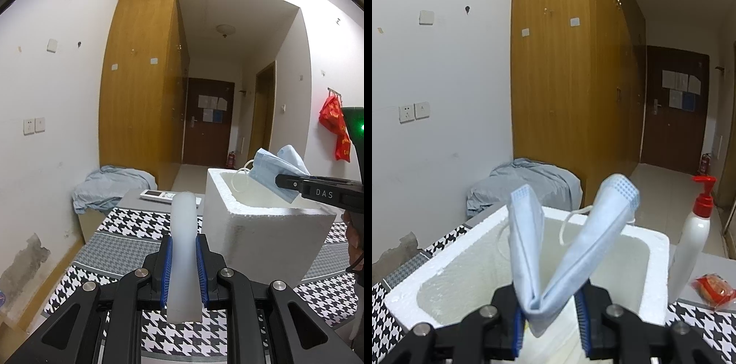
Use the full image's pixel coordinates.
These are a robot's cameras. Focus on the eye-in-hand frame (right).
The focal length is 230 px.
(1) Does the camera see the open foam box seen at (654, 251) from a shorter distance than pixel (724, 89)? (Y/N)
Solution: Y
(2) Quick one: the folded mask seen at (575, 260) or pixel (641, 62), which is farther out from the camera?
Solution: Pixel (641, 62) is the more distant one.
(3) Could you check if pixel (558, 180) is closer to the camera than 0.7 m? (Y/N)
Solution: N
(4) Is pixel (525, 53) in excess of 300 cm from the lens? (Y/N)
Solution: N
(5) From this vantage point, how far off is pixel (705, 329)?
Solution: Somewhere near 22.0 cm.
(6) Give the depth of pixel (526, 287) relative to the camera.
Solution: Close to 8.2 cm.
